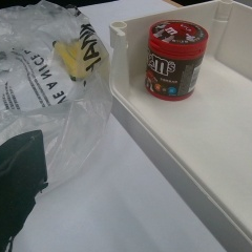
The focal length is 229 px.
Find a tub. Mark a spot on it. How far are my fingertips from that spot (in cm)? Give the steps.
Where the fingertips would meet: at (148, 143), depth ≈ 11.2 cm
Tub: at (175, 59), depth ≈ 23.7 cm
Ahead = object depth − fingertip depth = 23.7 − 11.2 = 12.5 cm
Right of the fingertips ≈ 3.8 cm
Down from the fingertips ≈ -7.8 cm
Total distance = √(ahead² + right² + down²) = √(12.5² + 3.8² + (-7.8)²) = 15.2 cm
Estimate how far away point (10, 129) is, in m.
0.199
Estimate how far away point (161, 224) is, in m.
0.179
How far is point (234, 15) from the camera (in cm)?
31.1
